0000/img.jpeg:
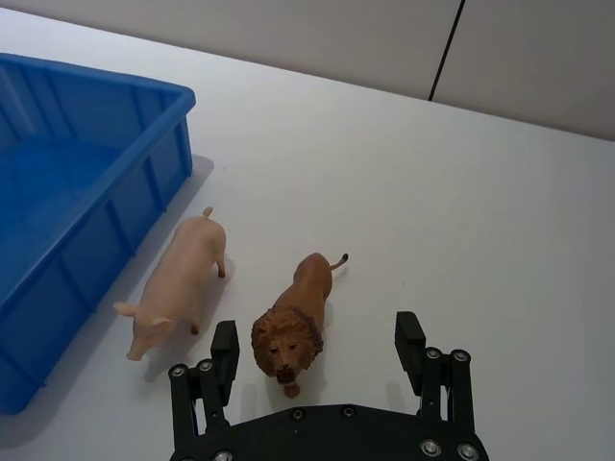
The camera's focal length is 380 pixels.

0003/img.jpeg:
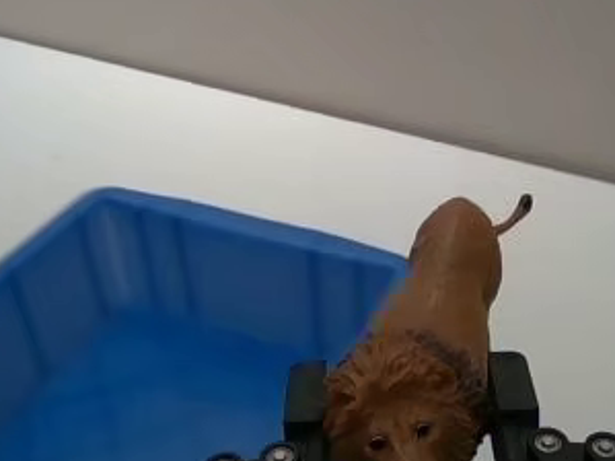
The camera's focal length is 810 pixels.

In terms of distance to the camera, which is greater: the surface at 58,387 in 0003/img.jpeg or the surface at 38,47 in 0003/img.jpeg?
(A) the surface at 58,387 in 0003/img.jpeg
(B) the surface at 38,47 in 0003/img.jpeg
B
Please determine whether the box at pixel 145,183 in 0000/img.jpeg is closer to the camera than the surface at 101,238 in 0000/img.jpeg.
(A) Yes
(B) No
B
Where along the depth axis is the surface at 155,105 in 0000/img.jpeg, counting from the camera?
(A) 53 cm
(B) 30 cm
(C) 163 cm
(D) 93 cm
B
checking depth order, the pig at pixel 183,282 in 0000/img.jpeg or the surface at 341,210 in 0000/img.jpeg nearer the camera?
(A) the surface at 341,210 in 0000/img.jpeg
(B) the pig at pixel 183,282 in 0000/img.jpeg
B
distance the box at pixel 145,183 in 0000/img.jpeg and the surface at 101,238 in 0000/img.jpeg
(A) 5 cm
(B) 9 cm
A
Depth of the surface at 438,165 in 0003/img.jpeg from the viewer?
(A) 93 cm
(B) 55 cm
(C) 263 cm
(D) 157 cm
B
